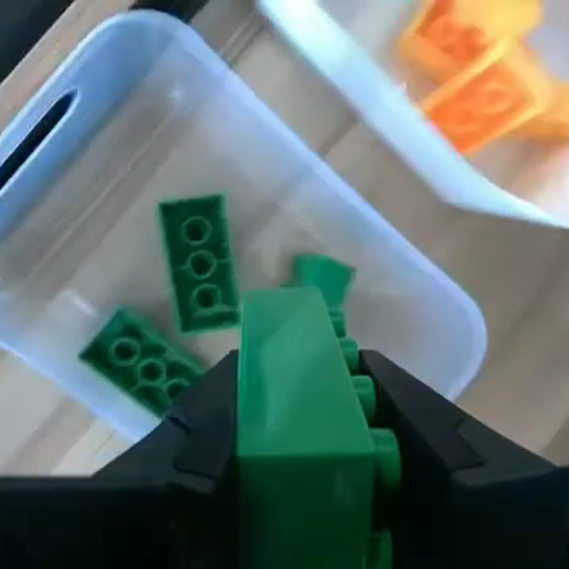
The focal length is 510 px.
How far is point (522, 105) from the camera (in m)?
0.223
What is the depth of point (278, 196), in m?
0.269
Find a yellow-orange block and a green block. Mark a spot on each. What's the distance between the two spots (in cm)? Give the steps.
Yellow-orange block: pixel (498, 92), depth ≈ 22.6 cm
Green block: pixel (193, 218), depth ≈ 23.7 cm
Difference across the image ≈ 14.7 cm
Depth difference = 23.7 - 22.6 = 1.1 cm
Straight-line distance = √(difference across the image² + depth difference²) = √(14.7² + 1.1²) = 14.7 cm
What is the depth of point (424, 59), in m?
0.254
